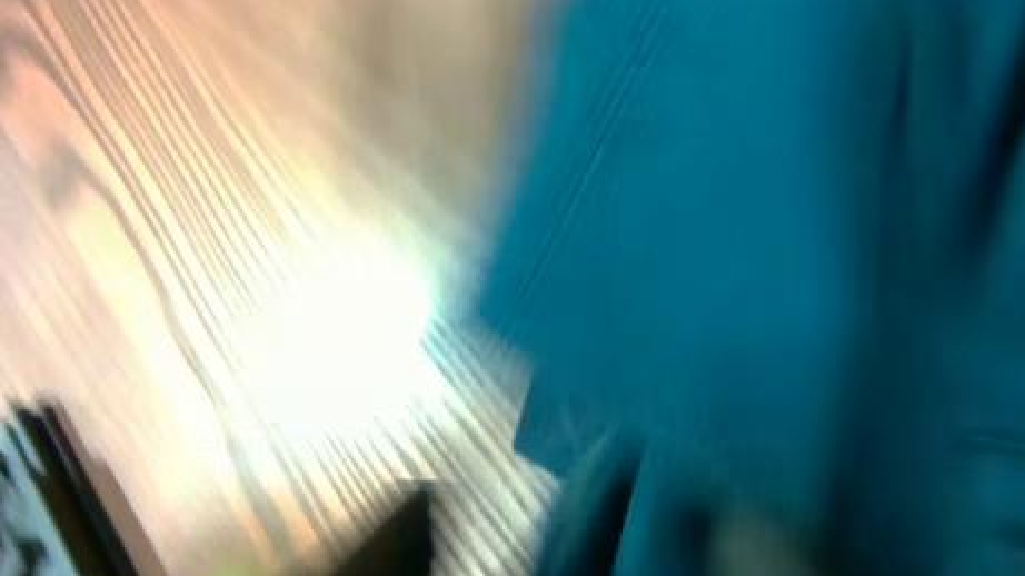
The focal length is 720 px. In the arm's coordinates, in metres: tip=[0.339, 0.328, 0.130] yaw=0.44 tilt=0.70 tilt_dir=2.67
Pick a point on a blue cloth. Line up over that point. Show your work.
Blue cloth: at (877, 232)
Where the gripper would land: (790, 410)
Offset right in the picture: about 0.027 m
Offset up in the picture: about 0.050 m
Picture right, in the arm's axes = (cos(yaw), sin(yaw)) = (cos(0.44), sin(0.44)) = (0.905, 0.426)
Picture up, in the arm's axes = (-sin(yaw), cos(yaw)) = (-0.426, 0.905)
Move = offset right * picture right + offset up * picture up = 0.027 * (0.905, 0.426) + 0.050 * (-0.426, 0.905) = (0.003, 0.057) m
New position = tip + move = (0.339, 0.328) + (0.003, 0.057) = (0.342, 0.385) m
Length of the move = sqrt(0.003^2 + 0.057^2) = 0.057 m
Lined up to begin with (within 0.02 m)? 0.057 >= 0.02, so no
